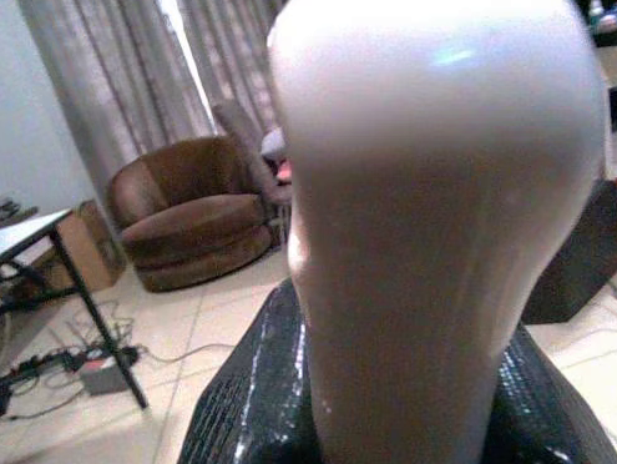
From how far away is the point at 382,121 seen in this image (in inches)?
2.17

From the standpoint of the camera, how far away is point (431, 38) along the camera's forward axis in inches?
2.17

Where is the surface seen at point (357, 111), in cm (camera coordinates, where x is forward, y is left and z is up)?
(5.6, -0.5, 1.3)

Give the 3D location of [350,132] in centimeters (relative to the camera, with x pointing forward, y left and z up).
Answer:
(5.7, -0.5, 1.1)

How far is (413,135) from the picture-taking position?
55mm

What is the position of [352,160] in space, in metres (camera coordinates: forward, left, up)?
(0.057, -0.005, 0.008)

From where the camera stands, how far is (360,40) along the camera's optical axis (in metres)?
0.057

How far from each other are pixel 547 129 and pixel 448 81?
0.013m

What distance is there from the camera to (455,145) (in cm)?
5.4

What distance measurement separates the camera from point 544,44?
57 millimetres

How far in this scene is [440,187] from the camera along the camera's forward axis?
0.181ft

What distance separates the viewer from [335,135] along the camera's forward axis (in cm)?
5.8

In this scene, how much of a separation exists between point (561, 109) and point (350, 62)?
0.081 feet

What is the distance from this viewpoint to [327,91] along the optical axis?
58 mm

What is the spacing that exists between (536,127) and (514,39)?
0.034 ft
